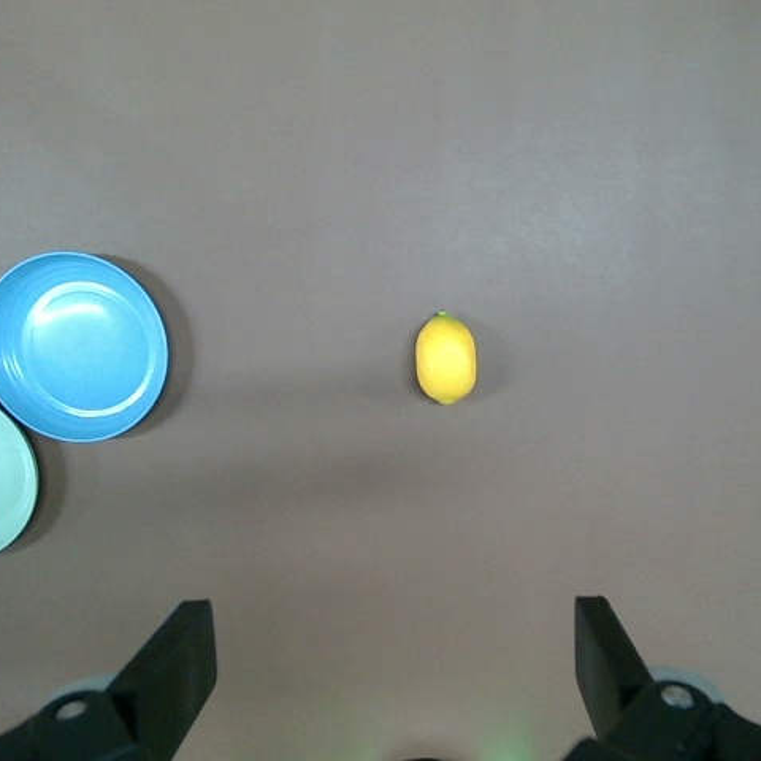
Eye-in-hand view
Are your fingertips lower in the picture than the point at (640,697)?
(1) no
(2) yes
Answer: (1) no
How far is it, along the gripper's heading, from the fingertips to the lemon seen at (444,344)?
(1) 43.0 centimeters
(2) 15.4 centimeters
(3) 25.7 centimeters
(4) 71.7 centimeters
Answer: (1) 43.0 centimeters
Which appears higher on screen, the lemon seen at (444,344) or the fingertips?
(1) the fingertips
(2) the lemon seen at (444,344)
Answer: (2) the lemon seen at (444,344)
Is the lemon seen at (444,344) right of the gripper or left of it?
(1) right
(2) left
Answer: (1) right
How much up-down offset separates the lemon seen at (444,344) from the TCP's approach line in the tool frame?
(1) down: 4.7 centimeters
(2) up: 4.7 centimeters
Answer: (2) up: 4.7 centimeters
